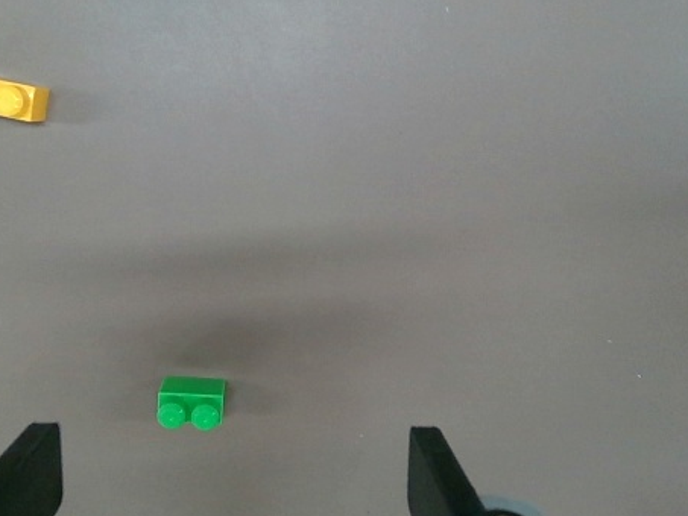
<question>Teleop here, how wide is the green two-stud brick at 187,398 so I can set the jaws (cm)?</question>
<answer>Approximately 4.3 cm.</answer>
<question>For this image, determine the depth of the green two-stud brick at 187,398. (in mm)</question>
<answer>Approximately 563 mm.</answer>
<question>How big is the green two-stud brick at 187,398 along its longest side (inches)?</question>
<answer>Approximately 2.5 in.</answer>
